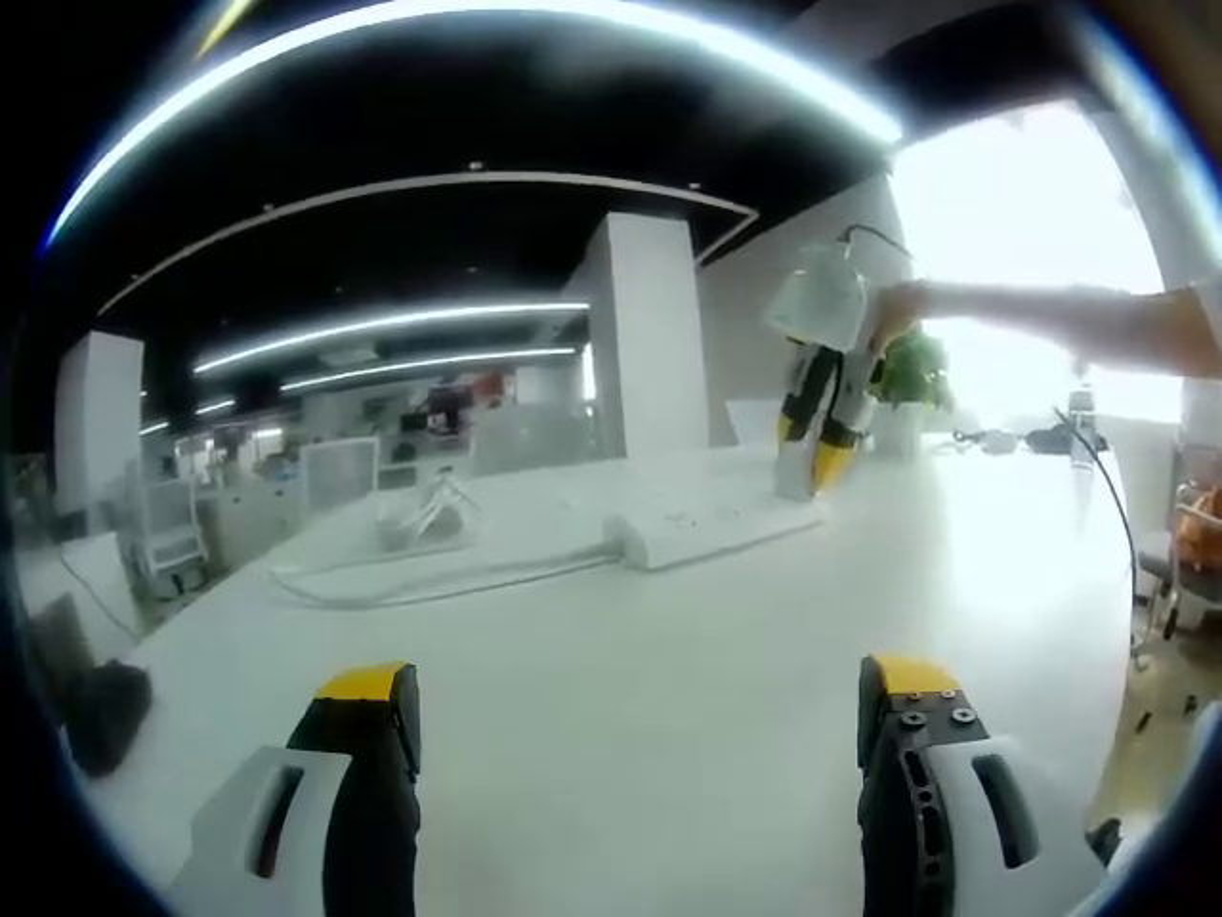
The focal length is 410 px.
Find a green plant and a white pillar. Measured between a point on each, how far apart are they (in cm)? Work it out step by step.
Green plant: at (913, 362), depth ≈ 72.4 cm
White pillar: at (634, 276), depth ≈ 298.8 cm
Gap in the image plane ≈ 148.2 cm
Depth gap = 298.8 - 72.4 = 226.4 cm
Straight-line distance = √(gap in the image plane² + depth gap²) = √(148.2² + 226.4²) = 270.6 cm
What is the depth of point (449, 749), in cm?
11.8
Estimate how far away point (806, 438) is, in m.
0.350
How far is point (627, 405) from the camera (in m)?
3.115
